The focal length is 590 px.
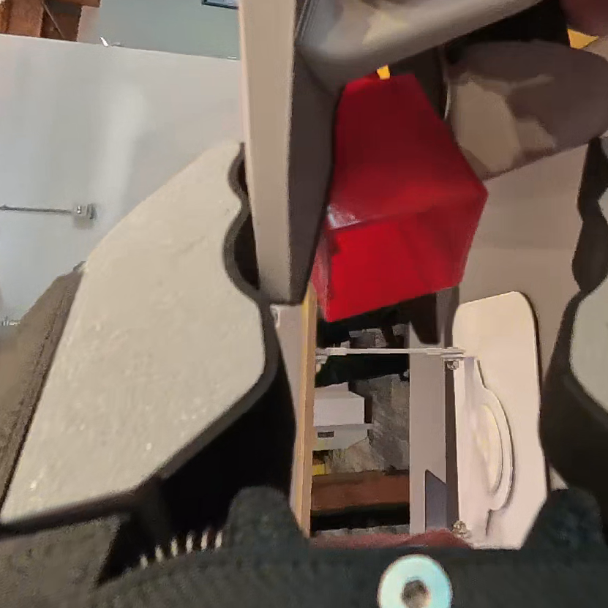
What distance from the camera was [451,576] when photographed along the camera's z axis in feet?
0.18

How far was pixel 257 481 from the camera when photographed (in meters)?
0.08

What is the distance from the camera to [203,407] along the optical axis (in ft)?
0.25

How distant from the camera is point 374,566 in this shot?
5.6cm

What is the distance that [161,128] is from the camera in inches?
189.95

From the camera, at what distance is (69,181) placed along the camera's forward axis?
15.654ft

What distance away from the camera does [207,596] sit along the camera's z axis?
0.188 feet

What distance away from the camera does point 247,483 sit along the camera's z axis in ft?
0.26
